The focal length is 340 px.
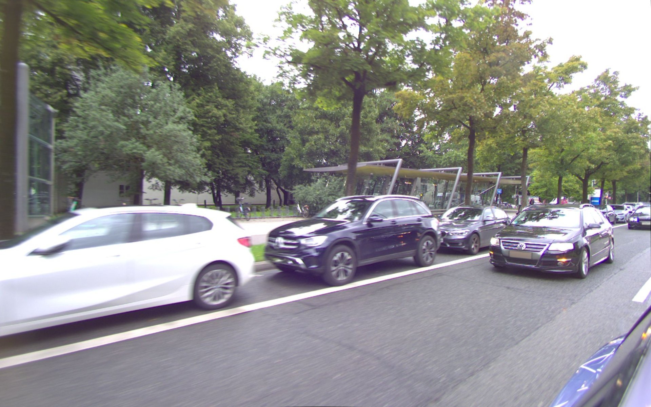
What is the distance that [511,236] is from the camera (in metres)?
7.06

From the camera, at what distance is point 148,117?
53.7ft

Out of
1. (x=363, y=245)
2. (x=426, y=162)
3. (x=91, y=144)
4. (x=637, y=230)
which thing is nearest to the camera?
(x=363, y=245)

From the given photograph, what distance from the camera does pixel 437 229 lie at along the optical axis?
823 cm

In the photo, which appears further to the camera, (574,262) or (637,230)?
(637,230)

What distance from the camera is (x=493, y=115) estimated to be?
43.3ft

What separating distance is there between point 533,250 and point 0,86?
9974 millimetres

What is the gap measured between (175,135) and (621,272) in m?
17.4

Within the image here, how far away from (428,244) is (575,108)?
1655cm

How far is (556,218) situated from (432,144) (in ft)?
124

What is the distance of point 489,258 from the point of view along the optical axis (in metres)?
8.98

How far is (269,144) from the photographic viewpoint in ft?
118

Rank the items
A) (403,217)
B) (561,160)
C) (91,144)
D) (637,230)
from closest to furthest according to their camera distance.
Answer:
(403,217), (91,144), (637,230), (561,160)

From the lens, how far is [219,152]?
29.2m

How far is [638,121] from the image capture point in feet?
87.2

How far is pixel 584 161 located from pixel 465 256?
22.6 m

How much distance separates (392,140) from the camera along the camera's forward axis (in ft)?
151

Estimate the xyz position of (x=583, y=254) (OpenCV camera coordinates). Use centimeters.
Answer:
(512, 102, 656)

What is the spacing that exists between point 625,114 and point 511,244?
30.9 m

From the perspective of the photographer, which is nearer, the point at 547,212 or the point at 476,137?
the point at 547,212

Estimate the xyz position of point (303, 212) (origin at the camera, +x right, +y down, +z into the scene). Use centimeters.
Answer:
(-113, 80, 2157)

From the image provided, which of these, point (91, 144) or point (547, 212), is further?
point (91, 144)

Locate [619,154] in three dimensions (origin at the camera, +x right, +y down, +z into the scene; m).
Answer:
(24.14, -3.48, 27.20)
